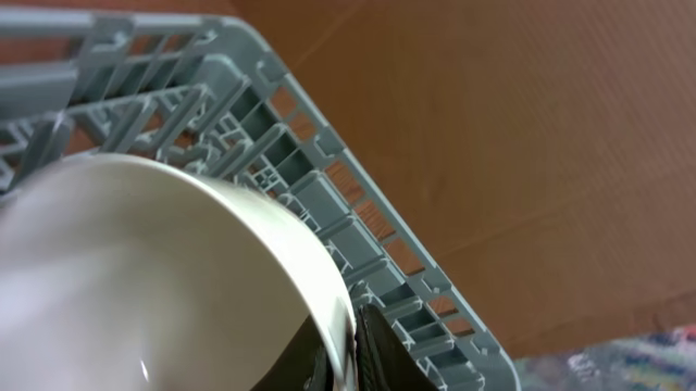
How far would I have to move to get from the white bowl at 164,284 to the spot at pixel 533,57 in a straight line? About 441 mm
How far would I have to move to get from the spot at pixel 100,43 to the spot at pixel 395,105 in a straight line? About 347 mm
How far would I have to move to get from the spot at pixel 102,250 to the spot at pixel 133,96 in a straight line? About 222 mm
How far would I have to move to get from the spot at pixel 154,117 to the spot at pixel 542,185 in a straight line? About 446 mm
